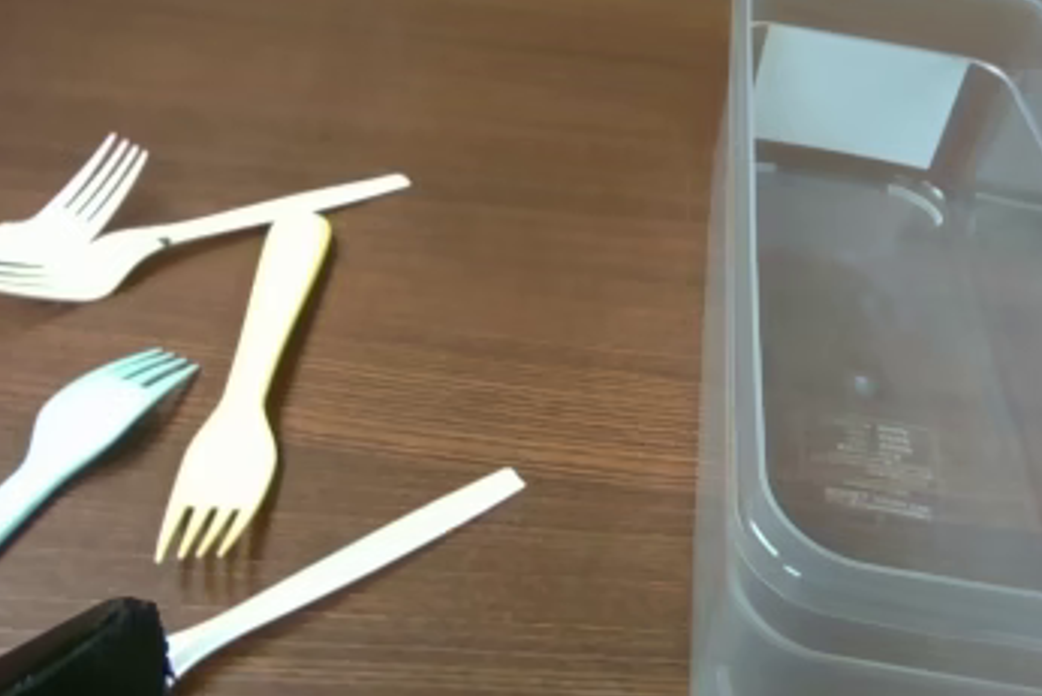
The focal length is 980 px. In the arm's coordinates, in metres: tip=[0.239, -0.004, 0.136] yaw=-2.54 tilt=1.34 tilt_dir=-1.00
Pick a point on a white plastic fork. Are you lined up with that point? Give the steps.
White plastic fork: at (79, 209)
Going straight down, the gripper lands: below the picture
Error right in the picture ≈ -0.187 m
Error up in the picture ≈ 0.244 m
Picture right, in the arm's axes = (cos(yaw), sin(yaw)) = (cos(-2.54), sin(-2.54)) = (-0.824, -0.566)
Picture up, in the arm's axes = (-sin(yaw), cos(yaw)) = (0.566, -0.824)
Move = error right × picture right + error up × picture up = -0.187 × (-0.824, -0.566) + 0.244 × (0.566, -0.824) = (0.292, -0.095) m
Goal = tip + move = (0.239, -0.004) + (0.292, -0.095) = (0.531, -0.099) m
Length of the move = √(0.292² + (-0.095)²) = 0.307 m
Lined up (within 0.02 m)? 0.307 ≥ 0.02, so no
